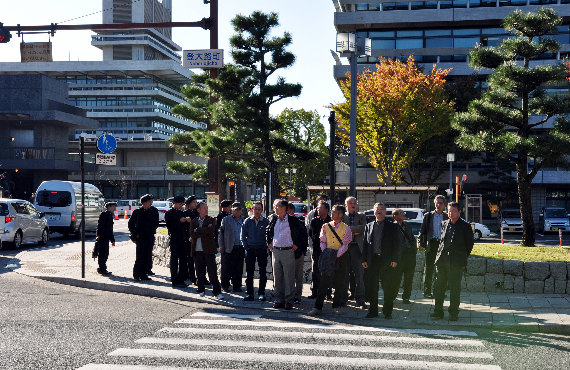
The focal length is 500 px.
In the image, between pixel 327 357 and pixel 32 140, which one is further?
pixel 32 140

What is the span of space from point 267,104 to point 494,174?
22375 millimetres

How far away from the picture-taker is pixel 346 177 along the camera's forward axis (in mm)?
38312

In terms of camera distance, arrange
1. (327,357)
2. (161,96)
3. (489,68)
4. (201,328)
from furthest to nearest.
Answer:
(161,96), (489,68), (201,328), (327,357)

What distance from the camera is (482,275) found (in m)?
9.72

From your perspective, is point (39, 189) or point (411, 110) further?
point (411, 110)

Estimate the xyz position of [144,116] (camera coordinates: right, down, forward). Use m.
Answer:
(-21.61, -10.54, 77.31)

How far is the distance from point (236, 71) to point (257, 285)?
9.95 m

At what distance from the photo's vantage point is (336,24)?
39469mm

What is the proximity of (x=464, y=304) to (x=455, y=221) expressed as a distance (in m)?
1.90

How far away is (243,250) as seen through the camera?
955 centimetres

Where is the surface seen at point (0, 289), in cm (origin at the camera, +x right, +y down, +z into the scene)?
(-548, 201, 968)

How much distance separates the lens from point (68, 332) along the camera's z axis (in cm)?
647

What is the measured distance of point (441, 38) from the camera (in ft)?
130

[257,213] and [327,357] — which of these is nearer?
[327,357]

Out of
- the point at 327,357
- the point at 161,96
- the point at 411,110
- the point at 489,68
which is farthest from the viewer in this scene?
the point at 161,96

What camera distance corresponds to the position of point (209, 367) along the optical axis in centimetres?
513

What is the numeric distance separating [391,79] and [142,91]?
56734 mm

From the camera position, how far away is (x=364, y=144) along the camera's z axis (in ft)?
99.1

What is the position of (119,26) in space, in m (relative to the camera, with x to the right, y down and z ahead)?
(-4.36, -4.20, 13.30)

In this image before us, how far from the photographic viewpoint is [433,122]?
28906 millimetres

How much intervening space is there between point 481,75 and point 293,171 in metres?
16.3

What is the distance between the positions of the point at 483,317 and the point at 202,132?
14.1 meters
